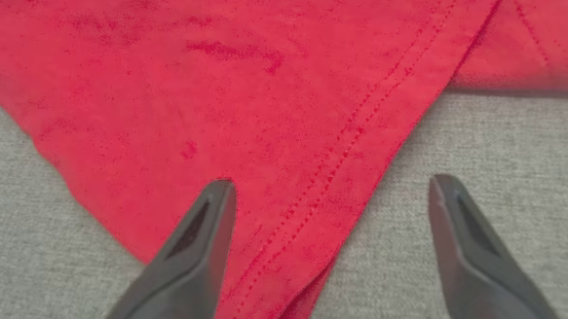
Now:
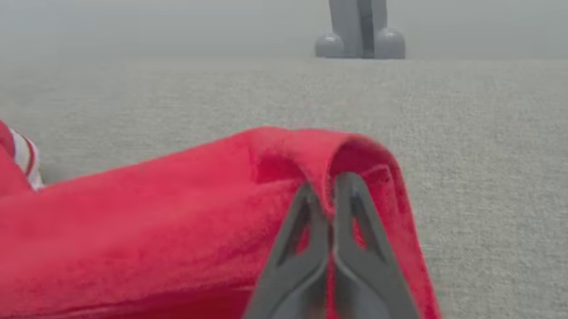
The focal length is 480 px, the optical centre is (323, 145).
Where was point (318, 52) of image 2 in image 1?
out of view
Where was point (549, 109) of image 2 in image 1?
out of view
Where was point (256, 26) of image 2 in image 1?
out of view
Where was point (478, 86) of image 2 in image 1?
out of view
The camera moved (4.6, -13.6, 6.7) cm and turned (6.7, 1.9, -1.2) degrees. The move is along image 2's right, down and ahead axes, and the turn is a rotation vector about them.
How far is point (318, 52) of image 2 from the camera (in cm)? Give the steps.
Same point in image 1: out of view, so can't triangulate
Depth by eye: about 64.3 cm
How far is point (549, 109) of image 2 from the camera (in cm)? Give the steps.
Same point in image 1: out of view, so can't triangulate
Depth by eye: about 25.7 cm
